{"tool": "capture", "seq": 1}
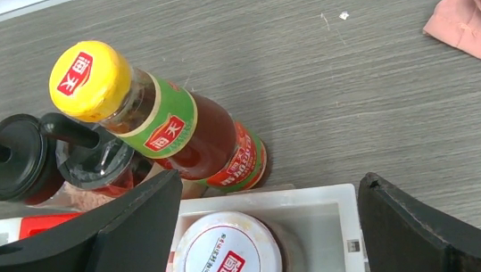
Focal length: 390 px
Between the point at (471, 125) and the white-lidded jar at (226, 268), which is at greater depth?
point at (471, 125)
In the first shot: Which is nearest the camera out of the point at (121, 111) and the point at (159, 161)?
point at (121, 111)
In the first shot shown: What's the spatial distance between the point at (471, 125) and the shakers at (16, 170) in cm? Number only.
32.2
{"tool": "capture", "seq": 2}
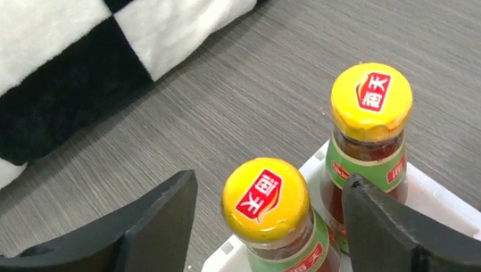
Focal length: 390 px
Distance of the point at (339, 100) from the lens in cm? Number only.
15.3
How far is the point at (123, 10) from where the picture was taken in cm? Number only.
33.7
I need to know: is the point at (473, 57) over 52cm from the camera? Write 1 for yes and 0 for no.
0
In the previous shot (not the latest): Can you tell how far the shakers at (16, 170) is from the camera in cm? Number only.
26.8
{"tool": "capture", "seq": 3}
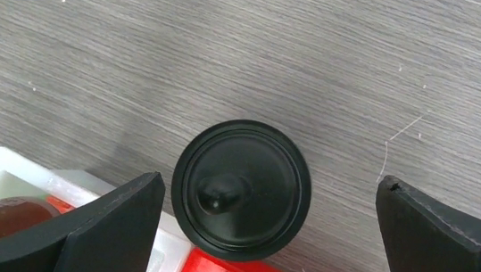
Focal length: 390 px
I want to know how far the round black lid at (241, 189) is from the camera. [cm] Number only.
13.2
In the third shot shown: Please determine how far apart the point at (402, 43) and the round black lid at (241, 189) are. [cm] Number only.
19.8
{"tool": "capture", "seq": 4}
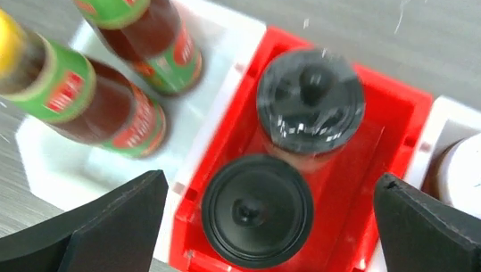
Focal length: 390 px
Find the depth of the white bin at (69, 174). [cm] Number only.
31.9
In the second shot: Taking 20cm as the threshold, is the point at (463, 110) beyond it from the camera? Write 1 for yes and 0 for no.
1
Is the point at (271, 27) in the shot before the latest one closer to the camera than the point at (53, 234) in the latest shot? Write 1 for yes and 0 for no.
0
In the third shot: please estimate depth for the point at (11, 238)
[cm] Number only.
8.9
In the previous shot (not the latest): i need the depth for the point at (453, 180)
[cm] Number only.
25.4
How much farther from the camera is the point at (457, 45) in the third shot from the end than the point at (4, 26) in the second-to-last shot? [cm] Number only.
6.0
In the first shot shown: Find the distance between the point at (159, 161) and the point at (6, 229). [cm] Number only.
16.0
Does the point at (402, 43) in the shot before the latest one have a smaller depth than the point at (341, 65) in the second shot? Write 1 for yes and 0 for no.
1
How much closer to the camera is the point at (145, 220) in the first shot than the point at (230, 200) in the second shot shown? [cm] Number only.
2.4
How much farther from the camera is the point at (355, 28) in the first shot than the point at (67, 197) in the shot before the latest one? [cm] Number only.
11.5
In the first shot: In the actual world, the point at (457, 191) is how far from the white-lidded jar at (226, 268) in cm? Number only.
17.6
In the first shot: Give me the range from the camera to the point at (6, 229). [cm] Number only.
29.9
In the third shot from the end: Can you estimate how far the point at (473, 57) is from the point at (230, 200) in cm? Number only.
34.0
